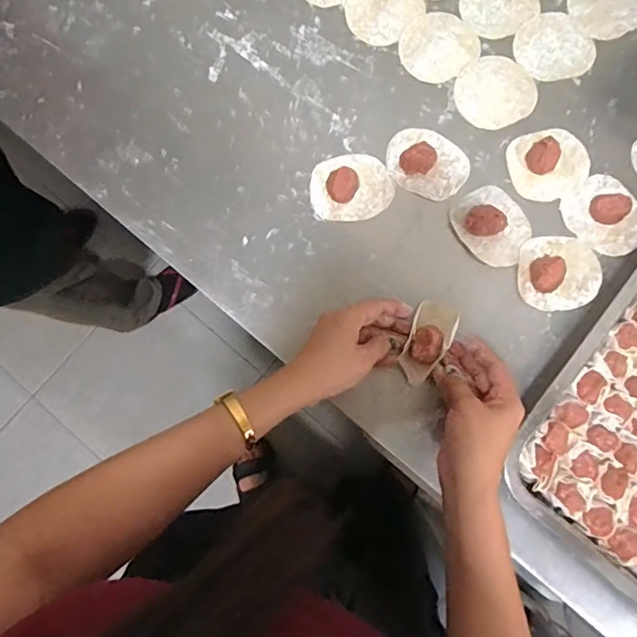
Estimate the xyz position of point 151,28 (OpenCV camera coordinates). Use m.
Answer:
(-0.184, -0.321, 0.558)

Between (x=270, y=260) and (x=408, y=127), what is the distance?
206 millimetres

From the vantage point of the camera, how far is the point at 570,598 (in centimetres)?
49.2

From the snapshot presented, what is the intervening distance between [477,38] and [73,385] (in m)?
1.164

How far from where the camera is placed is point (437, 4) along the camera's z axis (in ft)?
1.850

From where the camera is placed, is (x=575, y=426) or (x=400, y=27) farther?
(x=400, y=27)

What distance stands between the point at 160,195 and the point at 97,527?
32.5 cm

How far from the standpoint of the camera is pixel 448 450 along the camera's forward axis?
42.9cm

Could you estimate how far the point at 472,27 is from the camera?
1.828 ft

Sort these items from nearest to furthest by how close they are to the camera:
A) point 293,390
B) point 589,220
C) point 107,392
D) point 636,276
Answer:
point 293,390 < point 636,276 < point 589,220 < point 107,392

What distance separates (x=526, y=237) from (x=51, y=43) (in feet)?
1.805

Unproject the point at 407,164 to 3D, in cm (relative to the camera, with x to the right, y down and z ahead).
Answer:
(9.2, -15.9, 52.7)

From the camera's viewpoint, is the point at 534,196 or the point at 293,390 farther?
the point at 534,196

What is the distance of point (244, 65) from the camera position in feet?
1.827

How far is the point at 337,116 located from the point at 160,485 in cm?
39.7

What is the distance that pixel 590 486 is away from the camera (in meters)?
0.473

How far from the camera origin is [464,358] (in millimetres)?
488

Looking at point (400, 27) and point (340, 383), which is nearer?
point (340, 383)

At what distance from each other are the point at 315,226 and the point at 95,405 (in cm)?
98.8

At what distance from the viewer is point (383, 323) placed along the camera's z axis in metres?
0.503

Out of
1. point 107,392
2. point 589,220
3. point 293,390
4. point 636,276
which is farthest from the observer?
point 107,392

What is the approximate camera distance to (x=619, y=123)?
1.791 feet

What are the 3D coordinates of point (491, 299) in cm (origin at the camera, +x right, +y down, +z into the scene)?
(17.4, -2.1, 52.7)
